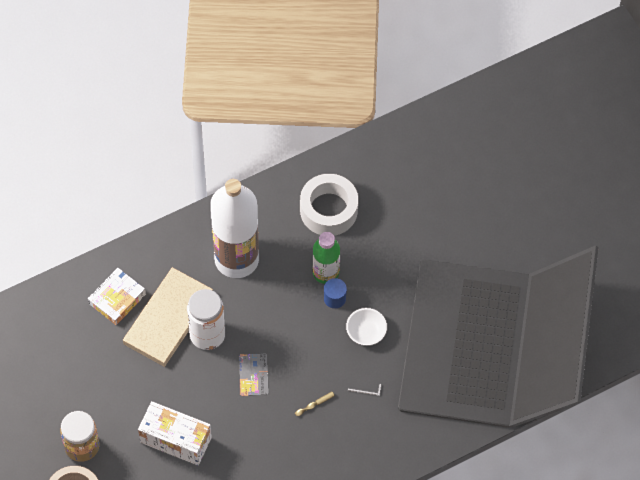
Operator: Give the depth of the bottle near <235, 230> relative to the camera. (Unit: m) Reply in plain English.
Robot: 4.53 m from the camera.
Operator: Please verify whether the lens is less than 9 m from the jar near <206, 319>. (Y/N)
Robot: Y.
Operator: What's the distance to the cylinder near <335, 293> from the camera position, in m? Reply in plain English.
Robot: 4.66 m, roughly.
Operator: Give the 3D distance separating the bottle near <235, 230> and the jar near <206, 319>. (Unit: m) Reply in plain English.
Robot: It's about 0.18 m.
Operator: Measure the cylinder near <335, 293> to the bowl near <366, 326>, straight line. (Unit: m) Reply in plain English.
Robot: That's roughly 0.09 m.
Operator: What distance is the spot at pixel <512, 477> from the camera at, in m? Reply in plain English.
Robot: About 5.52 m from the camera.
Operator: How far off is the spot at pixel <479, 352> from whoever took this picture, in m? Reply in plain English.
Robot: It's roughly 4.64 m from the lens.
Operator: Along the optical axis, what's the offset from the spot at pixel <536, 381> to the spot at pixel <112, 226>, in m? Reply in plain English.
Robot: Around 1.24 m, I think.
